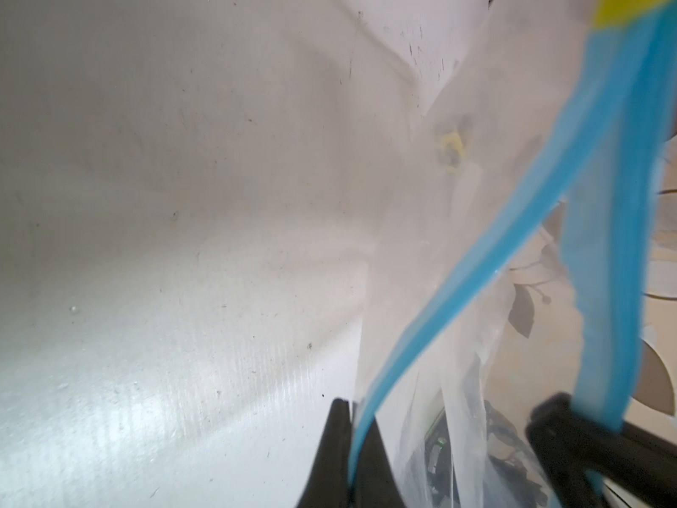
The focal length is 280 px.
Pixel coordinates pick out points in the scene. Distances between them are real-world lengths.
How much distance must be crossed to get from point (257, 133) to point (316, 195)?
5.9 centimetres

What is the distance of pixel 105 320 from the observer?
5.06 inches

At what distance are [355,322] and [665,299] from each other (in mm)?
585

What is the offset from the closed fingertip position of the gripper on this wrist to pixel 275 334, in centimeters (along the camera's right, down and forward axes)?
(-4.7, 0.1, 10.4)

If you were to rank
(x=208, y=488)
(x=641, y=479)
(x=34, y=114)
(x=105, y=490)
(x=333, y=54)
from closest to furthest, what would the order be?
(x=641, y=479) < (x=34, y=114) < (x=105, y=490) < (x=208, y=488) < (x=333, y=54)

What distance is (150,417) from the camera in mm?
144

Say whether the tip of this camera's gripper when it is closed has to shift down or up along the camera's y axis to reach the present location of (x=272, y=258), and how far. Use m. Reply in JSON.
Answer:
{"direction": "up", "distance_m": 0.048}

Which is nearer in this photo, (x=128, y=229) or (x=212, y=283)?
(x=128, y=229)

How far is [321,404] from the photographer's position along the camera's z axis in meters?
0.240

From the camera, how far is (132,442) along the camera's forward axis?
0.139 m

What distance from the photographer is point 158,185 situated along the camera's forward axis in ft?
0.457

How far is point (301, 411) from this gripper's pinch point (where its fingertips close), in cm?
14.7

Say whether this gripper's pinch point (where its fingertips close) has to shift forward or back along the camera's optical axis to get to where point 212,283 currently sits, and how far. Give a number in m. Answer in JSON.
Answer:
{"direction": "forward", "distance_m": 0.068}

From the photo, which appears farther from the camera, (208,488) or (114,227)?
(208,488)

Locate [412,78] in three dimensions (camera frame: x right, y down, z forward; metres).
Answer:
(0.086, -0.188, 0.321)

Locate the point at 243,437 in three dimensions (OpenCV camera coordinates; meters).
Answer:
(-0.061, 0.110, 0.185)

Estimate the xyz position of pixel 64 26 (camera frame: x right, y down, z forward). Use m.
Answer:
(-0.105, -0.081, 0.113)

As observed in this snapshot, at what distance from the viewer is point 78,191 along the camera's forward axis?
11.9cm

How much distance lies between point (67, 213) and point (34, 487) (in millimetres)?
101

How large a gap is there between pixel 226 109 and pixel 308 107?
0.066 metres

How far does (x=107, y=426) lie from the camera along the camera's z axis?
5.19 inches

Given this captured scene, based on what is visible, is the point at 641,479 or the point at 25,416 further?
the point at 25,416

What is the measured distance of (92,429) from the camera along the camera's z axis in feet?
0.419

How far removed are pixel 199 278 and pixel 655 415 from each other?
0.775m

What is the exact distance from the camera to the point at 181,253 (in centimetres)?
14.9

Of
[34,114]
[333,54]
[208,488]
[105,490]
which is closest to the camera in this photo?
[34,114]
